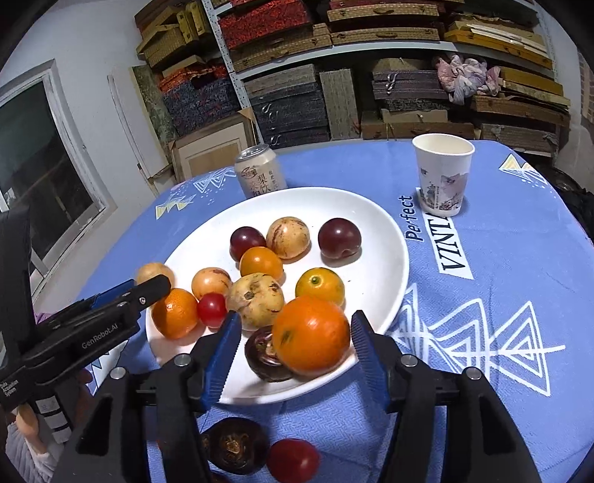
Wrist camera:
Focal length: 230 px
Query: Could you tell me how far apart the dark brown fruit at (263, 356) and the paper cup at (442, 171) really are?
Result: They're about 235 millimetres apart.
Query: Estimate how far from the lens the dark brown fruit at (263, 356) is.
Result: Roughly 139 millimetres from the viewpoint.
Query: Tell me how far it is between the white plate at (374, 239) and the drink can at (259, 171).
Result: It comes to 178 millimetres.
